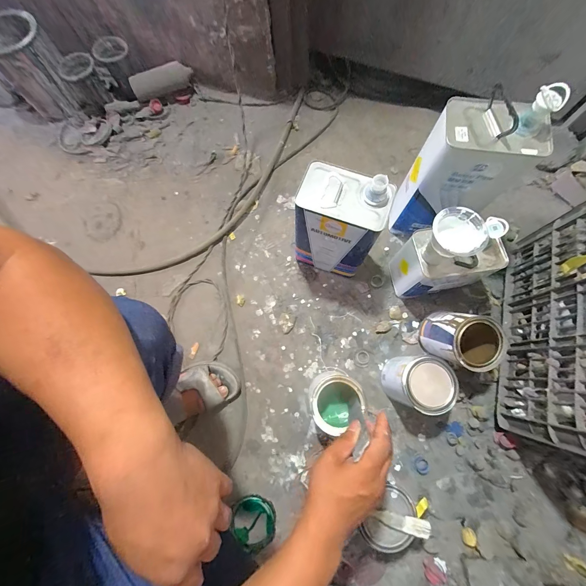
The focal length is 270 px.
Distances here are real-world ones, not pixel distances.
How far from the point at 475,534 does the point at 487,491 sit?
0.087 m

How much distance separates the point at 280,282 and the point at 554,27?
85.4 cm

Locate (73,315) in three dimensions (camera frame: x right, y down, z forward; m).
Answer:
(-0.172, 0.018, 0.214)

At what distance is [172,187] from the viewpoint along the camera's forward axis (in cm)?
78.5

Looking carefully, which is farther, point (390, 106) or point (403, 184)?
point (390, 106)

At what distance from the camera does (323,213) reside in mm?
480

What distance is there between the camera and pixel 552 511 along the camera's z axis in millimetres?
567

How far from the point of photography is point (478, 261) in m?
0.546

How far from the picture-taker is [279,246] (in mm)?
744

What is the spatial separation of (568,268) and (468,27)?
2.117 ft

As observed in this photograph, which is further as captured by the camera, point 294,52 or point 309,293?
point 294,52

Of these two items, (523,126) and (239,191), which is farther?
(239,191)

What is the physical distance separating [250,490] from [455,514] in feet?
1.460

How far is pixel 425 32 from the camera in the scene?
2.455 ft

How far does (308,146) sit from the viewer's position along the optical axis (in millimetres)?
837

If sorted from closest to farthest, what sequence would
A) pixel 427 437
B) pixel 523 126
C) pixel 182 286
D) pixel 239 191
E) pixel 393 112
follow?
pixel 523 126, pixel 427 437, pixel 182 286, pixel 239 191, pixel 393 112

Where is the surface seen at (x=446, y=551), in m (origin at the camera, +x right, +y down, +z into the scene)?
(0.320, 0.539, 0.569)

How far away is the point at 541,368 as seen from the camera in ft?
1.718

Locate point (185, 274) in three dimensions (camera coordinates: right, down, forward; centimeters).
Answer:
(-28.6, -5.0, 72.8)

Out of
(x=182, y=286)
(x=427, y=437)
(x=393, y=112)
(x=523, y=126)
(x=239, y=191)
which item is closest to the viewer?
(x=523, y=126)

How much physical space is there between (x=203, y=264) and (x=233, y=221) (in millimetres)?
147

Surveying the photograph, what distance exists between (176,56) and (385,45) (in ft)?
2.024

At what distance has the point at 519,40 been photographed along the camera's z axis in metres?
0.648
